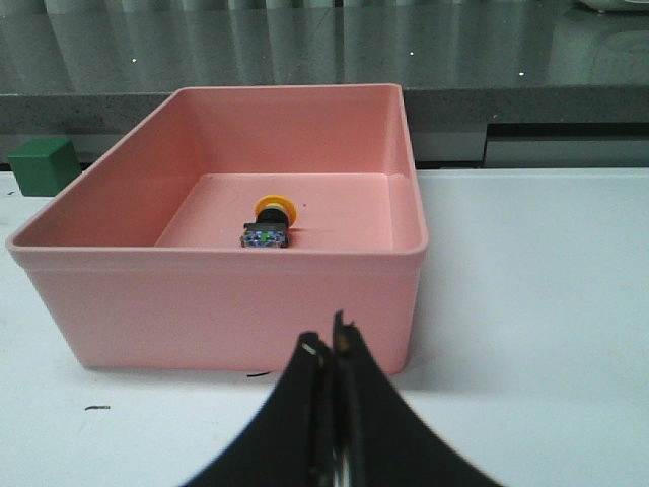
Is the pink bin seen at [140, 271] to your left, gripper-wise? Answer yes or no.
yes
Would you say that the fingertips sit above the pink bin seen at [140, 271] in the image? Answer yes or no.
No.
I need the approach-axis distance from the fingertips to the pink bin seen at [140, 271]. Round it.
The fingertips would draw level with the pink bin seen at [140, 271] after a forward move of 0.15 metres.
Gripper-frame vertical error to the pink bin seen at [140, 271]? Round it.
The up/down move of the end effector in its own frame that lines it up with the pink bin seen at [140, 271] is 0.05 metres down.
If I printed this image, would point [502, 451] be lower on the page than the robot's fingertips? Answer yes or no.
Yes.
